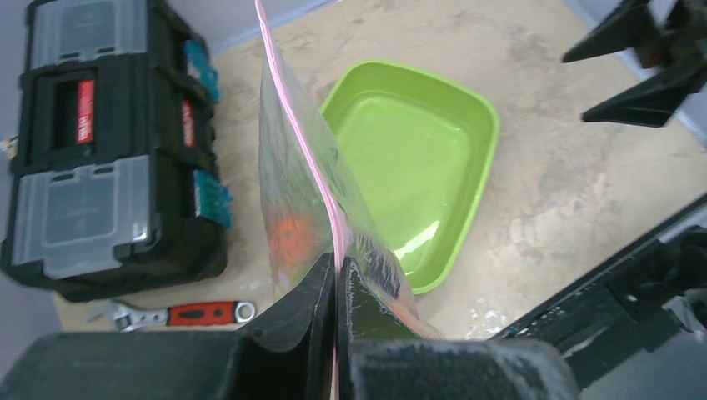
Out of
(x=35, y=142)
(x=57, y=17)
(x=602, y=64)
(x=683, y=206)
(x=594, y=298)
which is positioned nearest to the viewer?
(x=35, y=142)

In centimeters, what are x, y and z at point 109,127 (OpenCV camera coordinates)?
(-29.9, -9.0, 42.9)

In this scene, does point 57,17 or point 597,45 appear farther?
point 57,17

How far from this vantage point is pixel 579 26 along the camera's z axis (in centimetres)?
73.8

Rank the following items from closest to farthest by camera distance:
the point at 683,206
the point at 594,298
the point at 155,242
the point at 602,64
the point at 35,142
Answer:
the point at 155,242 < the point at 35,142 < the point at 594,298 < the point at 683,206 < the point at 602,64

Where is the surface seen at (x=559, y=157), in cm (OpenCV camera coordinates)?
(36.5, -7.9, 64.6)

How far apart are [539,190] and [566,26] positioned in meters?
0.379

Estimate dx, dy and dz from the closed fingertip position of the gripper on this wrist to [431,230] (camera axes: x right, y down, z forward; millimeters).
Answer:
(130, 24, 454)

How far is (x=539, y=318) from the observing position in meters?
0.560

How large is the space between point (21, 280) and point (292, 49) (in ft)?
1.849

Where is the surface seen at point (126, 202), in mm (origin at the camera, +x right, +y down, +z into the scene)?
(-260, 1, 399)

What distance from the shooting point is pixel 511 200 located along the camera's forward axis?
0.622 metres

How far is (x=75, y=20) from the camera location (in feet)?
1.565

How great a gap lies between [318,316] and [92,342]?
0.056 m

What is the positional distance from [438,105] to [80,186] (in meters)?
0.545

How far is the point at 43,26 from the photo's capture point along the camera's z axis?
47.5cm

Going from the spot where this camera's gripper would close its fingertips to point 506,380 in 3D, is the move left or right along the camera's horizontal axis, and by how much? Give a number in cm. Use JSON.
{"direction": "right", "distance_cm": 2.0}

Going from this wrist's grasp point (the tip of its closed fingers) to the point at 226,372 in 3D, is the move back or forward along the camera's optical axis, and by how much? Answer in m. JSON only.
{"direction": "back", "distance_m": 0.116}

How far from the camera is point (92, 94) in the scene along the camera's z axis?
0.445 metres

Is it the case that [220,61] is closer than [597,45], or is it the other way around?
[597,45]

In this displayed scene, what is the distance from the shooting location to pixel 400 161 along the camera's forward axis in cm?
64.1

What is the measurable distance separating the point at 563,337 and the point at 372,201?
36.6 centimetres

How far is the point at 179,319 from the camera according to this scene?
0.545 meters

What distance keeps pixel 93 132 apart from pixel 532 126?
688 mm

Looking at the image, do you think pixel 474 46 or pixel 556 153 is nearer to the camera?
pixel 556 153

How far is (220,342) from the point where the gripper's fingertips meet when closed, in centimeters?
11.6

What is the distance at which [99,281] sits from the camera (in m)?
0.431
